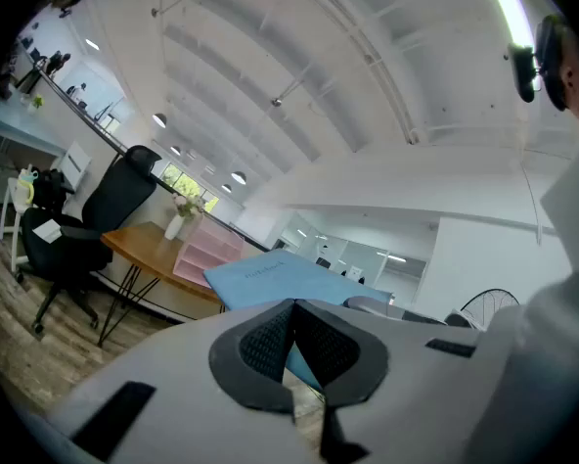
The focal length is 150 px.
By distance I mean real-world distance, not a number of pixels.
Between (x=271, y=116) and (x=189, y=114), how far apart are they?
129.89 inches

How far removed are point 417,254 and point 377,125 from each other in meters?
2.691

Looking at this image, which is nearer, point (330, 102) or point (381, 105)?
point (381, 105)

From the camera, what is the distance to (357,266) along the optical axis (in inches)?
138.06

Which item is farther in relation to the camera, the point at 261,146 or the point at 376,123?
the point at 261,146

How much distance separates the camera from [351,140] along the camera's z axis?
2.495 m

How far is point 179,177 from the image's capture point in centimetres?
519.2

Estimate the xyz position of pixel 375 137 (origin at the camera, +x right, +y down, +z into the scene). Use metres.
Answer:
(1.582, -1.758, 2.199)

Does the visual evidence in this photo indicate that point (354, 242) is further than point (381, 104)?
Yes

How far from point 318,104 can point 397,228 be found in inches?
125.91

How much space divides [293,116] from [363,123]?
1.546 metres

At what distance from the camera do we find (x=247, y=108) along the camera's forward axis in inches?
119.42

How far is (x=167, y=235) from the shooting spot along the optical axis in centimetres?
83.2

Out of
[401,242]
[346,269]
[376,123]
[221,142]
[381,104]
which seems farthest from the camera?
[221,142]

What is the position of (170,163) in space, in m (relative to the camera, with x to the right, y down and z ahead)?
(-5.060, -2.819, 4.964)

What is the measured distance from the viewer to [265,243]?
13.340ft

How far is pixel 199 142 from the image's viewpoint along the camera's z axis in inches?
193.93

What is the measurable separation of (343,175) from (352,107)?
122.9 cm

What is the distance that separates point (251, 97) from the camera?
2.633 meters

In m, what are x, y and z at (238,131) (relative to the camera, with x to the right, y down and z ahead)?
(-1.613, -3.077, 3.892)

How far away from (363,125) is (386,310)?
121.44 inches

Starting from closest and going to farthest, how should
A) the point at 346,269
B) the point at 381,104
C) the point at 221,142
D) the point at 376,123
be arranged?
1. the point at 381,104
2. the point at 376,123
3. the point at 346,269
4. the point at 221,142

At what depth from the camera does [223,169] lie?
584.0 cm
